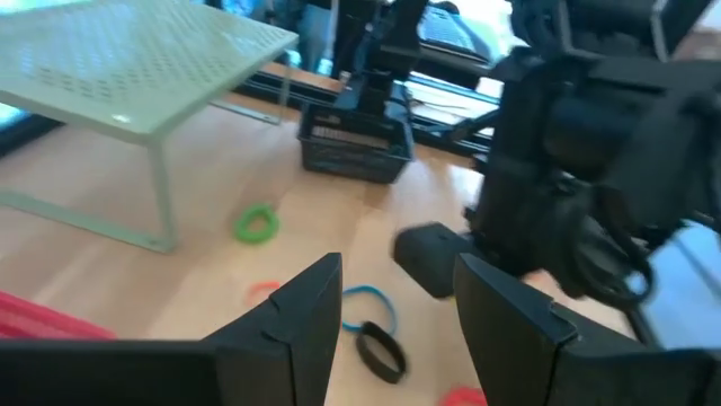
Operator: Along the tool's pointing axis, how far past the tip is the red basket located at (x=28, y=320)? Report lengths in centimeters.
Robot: 8.8 centimeters.
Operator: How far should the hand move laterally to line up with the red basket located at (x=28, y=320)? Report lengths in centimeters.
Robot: About 21.7 centimeters left, I think.
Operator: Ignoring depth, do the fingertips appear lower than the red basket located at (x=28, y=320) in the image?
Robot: No.
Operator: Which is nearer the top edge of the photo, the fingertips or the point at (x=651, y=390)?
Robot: The fingertips are nearer the top of the photo than the point at (x=651, y=390).
